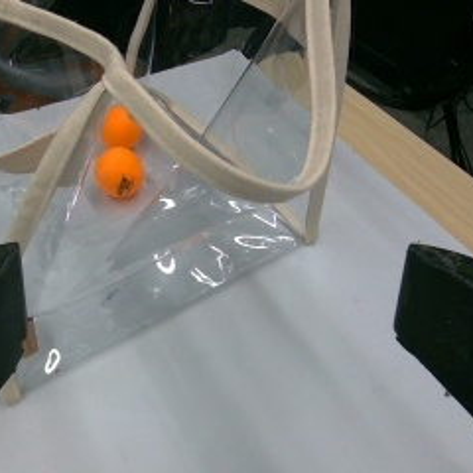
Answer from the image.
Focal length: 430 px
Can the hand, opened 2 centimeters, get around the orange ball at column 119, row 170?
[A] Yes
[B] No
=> B
